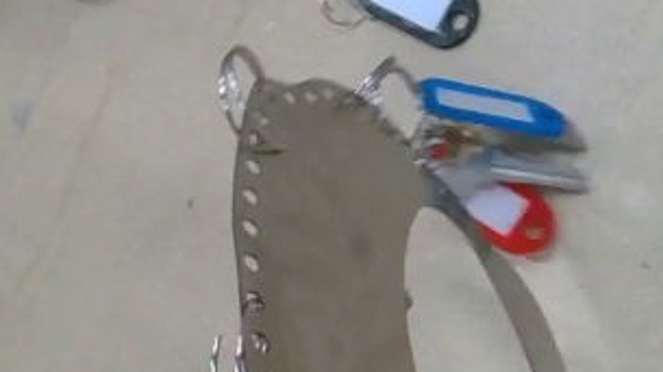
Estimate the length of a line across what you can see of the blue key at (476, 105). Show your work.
Actual size ≈ 5.0 cm
Edge pixels: (420, 93), (574, 128)
Apparent size = sqrt((574 - 420)^2 + (128 - 93)^2) = 158 px
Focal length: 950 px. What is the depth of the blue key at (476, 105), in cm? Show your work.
Depth = focal length * actual size / apparent size = 950 * 5.0 / 158 = 30.1 cm
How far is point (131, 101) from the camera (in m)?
0.414
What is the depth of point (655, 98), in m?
0.282
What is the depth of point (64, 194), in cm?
43.5
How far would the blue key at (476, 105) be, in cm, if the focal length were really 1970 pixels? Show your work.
Depth = focal length * actual size / apparent size = 1970 * 5.0 / 158 = 62.3 cm
